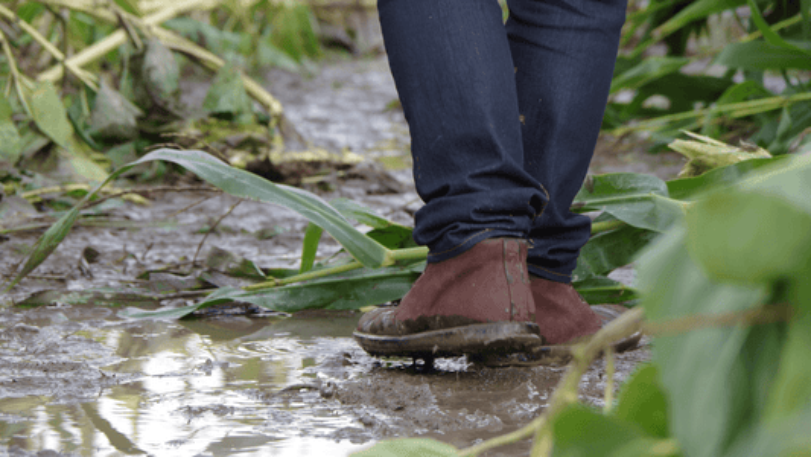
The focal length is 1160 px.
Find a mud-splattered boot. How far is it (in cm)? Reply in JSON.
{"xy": [460, 308], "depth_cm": 157.8}
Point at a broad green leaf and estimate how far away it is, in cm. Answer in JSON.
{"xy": [238, 189], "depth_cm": 172.1}
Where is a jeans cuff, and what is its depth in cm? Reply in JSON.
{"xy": [469, 244], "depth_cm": 158.0}
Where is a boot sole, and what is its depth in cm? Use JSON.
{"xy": [455, 341], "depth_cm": 156.9}
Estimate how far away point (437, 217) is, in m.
1.596
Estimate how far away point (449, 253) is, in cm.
160.3
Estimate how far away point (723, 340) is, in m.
0.830
